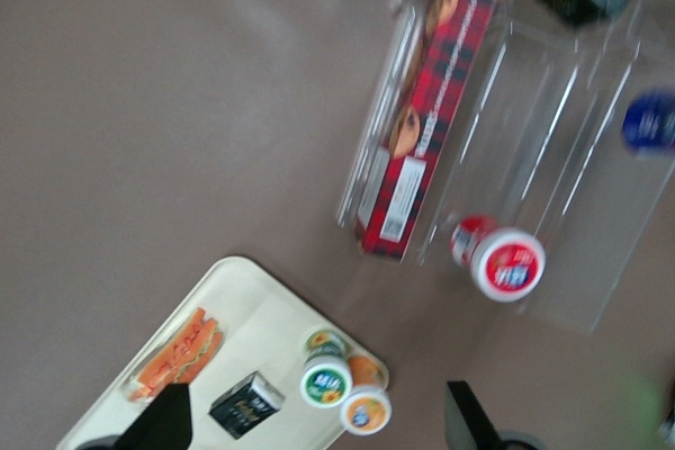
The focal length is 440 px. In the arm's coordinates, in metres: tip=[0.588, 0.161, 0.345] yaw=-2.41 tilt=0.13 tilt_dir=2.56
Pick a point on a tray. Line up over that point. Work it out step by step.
Tray: pixel (268, 323)
Spot straight below the gripper: (330, 205)
Error right in the picture ≈ -0.081 m
Error up in the picture ≈ -0.141 m
Picture right, in the arm's axes = (cos(yaw), sin(yaw)) = (cos(-2.41), sin(-2.41)) = (-0.744, -0.668)
Picture up, in the arm's axes = (-sin(yaw), cos(yaw)) = (0.668, -0.744)
Move = error right × picture right + error up × picture up = -0.081 × (-0.744, -0.668) + (-0.141) × (0.668, -0.744) = (-0.034, 0.159) m
New position = tip + move = (0.588, 0.161) + (-0.034, 0.159) = (0.554, 0.320) m
Length of the move = √((-0.034)² + 0.159²) = 0.163 m
Lined up already (within 0.02 m)? 0.163 ≥ 0.02, so no
